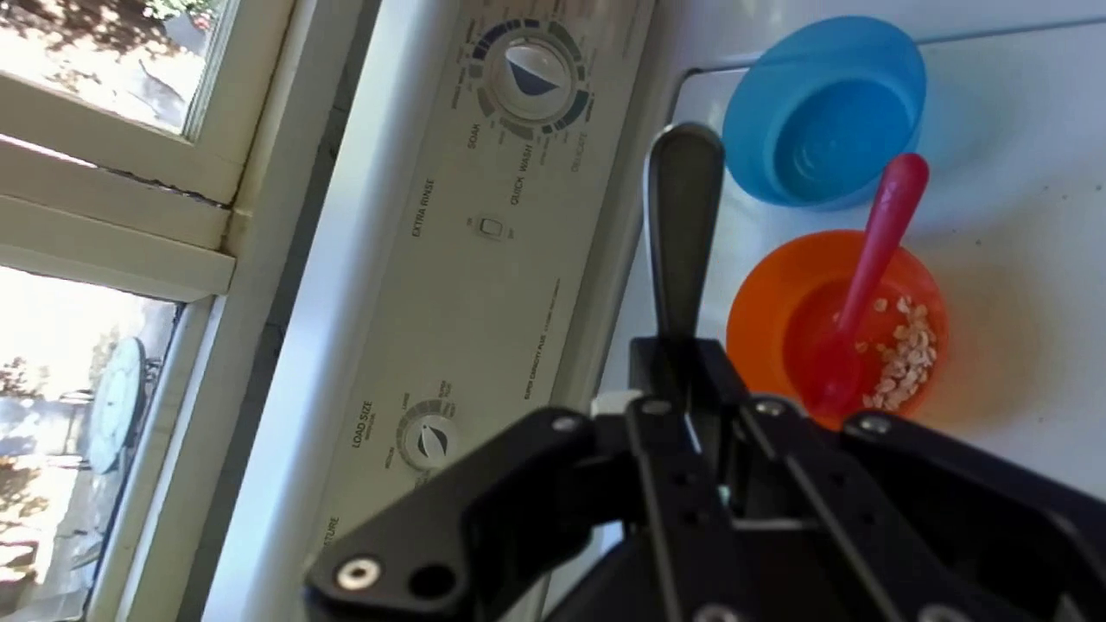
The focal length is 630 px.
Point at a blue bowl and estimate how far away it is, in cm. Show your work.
Position in the image: (823, 113)
Edge pixels: (733, 94), (918, 128)
Size in the image = sqrt((918 - 733)^2 + (128 - 94)^2) = 188 px
True size: about 11.5 cm
Distance = focal length * true size / size in the image = 630 * 11.5 / 188 = 38.5 cm
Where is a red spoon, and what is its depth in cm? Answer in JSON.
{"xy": [827, 383], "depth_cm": 38.7}
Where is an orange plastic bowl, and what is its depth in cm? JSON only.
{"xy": [789, 301], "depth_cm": 40.8}
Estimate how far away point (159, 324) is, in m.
0.590
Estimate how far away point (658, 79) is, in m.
0.536
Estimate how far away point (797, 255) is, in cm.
38.2
